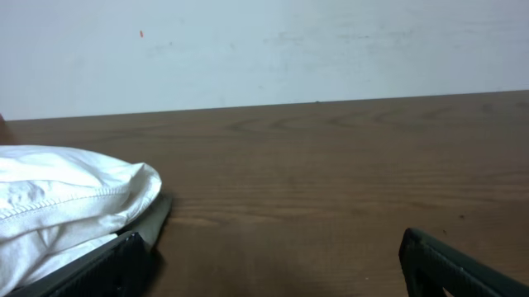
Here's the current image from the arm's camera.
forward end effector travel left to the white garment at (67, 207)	3 inches
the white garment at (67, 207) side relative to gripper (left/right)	Left
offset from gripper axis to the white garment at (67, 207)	Left: 6 inches, down: 2 inches
